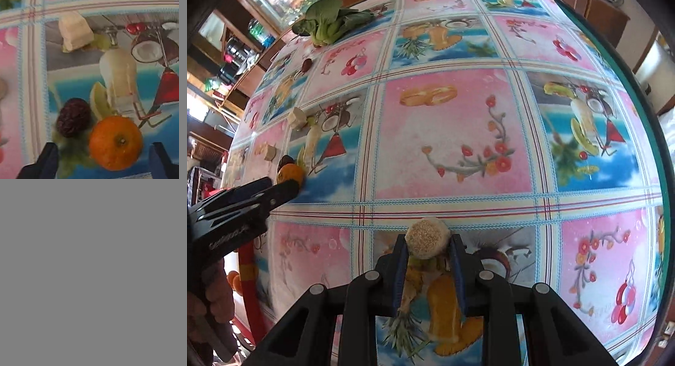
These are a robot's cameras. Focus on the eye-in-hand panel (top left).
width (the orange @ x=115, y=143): 3 centimetres
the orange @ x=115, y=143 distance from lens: 11 centimetres
